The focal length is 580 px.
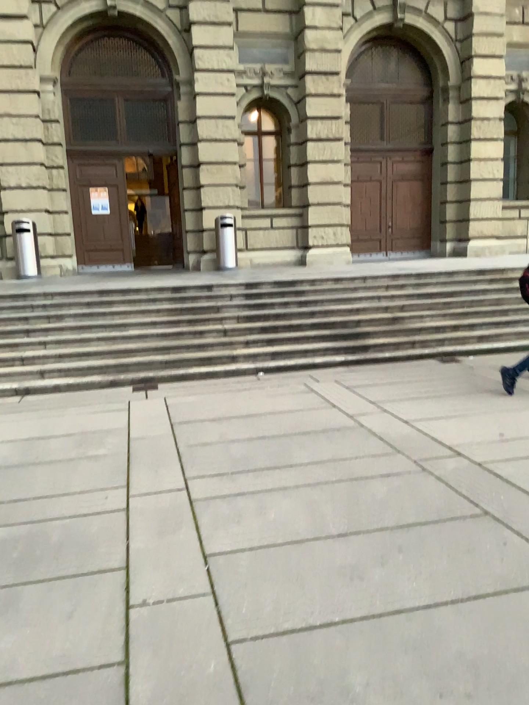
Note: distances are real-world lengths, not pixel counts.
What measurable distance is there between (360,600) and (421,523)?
2.76 ft

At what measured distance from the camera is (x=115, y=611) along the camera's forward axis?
8.51 feet

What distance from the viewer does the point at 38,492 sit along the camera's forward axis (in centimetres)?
397

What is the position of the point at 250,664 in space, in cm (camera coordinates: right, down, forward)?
(-5, 122, 223)

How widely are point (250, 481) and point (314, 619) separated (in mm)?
1549

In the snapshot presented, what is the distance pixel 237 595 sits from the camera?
268 centimetres

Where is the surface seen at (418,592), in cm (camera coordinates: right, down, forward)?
(70, 112, 265)

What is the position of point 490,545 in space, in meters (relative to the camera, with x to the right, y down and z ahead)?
(1.18, 1.04, 3.04)

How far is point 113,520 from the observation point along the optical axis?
3492 mm

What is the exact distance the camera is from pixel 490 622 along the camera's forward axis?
7.96ft

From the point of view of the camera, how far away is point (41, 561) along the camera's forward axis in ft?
10.0

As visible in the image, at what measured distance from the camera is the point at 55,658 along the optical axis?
7.58 ft

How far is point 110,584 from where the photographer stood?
281 cm

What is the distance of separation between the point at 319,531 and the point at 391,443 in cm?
158

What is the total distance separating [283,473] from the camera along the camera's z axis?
13.5 ft
